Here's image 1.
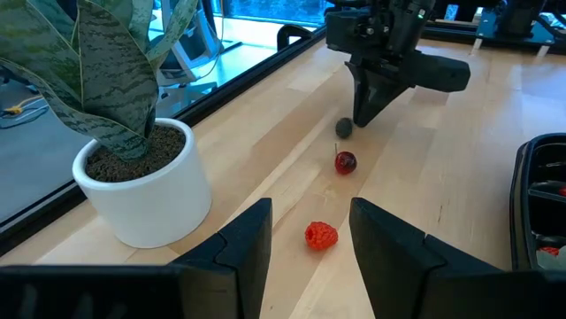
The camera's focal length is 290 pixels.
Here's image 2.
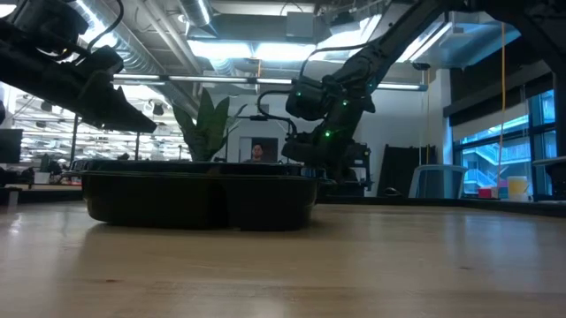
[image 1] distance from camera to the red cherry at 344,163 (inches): 12
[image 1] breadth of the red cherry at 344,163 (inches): 1
